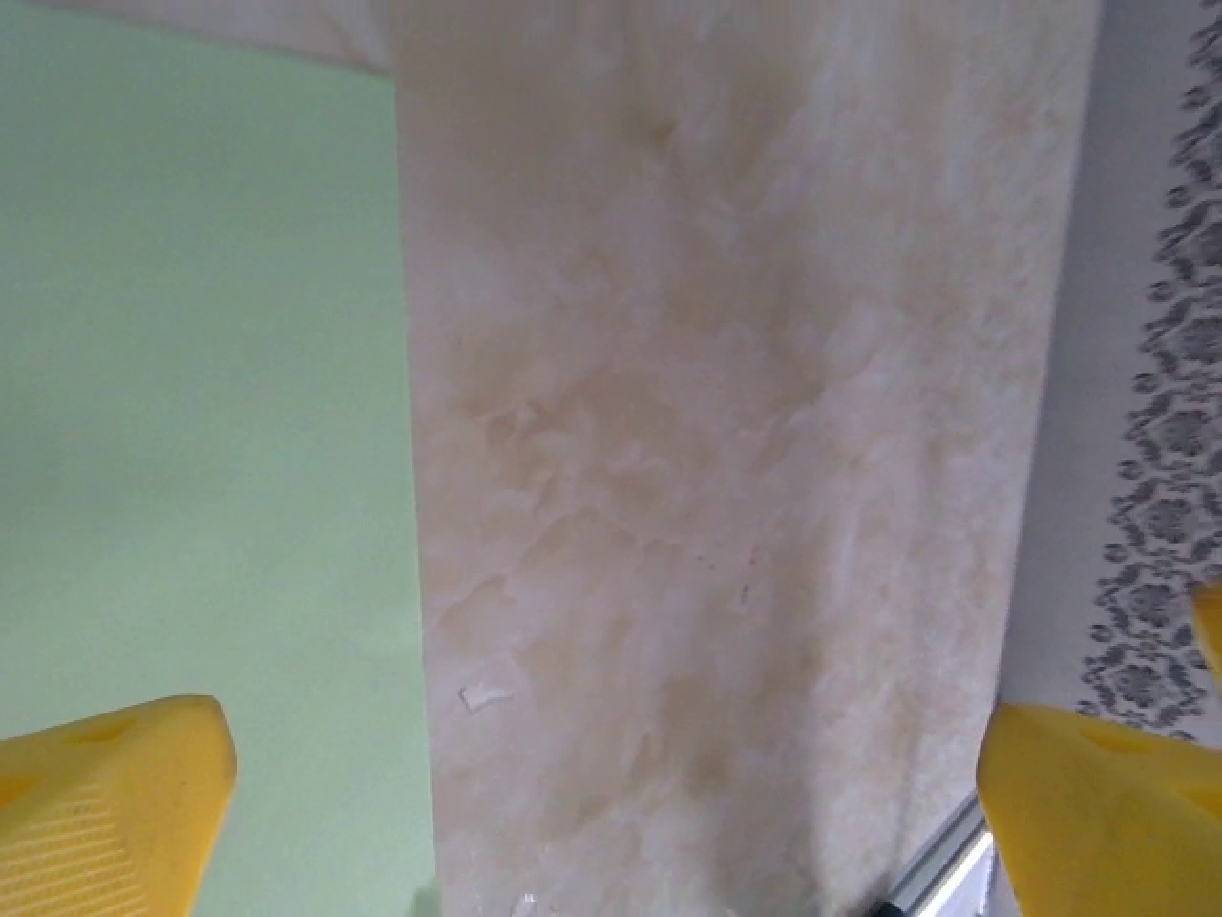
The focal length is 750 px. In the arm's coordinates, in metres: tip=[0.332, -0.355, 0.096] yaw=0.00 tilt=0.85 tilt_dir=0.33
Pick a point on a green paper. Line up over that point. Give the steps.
Green paper: pixel (210, 511)
Going straight down, the gripper lands at: (301, 575)
Offset right in the image ≈ -0.016 m
Offset up in the image ≈ 0.016 m
Image right, in the arm's axes = (cos(yaw), sin(yaw)) = (cos(0.00), sin(0.00)) = (1.000, 0.000)
Image up, in the arm's axes = (-sin(yaw), cos(yaw)) = (0.000, 1.000)
Move = offset right * image right + offset up * image up = -0.016 * (1.000, 0.000) + 0.016 * (0.000, 1.000) = (-0.016, 0.016) m
New position = tip + move = (0.332, -0.355) + (-0.016, 0.016) = (0.316, -0.339) m
Length of the move = sqrt((-0.016)^2 + 0.016^2) = 0.023 m
Lined up before the move (within 0.02 m)? 0.023 >= 0.02, so no
